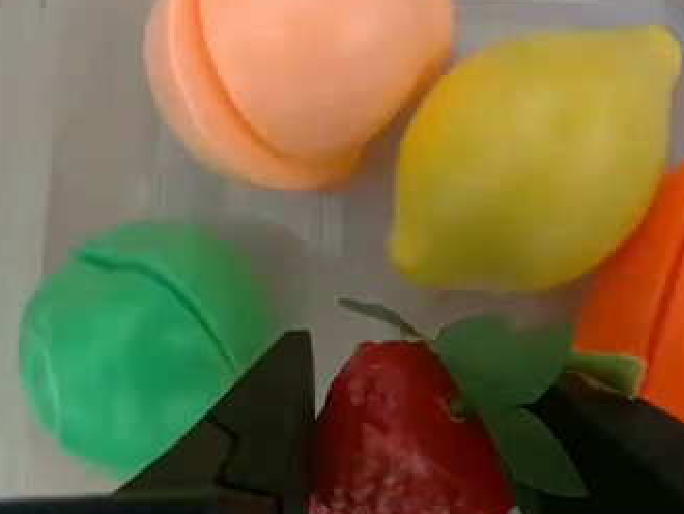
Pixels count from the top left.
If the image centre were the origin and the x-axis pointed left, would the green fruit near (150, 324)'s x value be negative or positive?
positive

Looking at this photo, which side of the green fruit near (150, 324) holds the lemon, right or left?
right

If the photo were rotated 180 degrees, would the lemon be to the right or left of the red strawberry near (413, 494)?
left

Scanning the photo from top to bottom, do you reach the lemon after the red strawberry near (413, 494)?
no

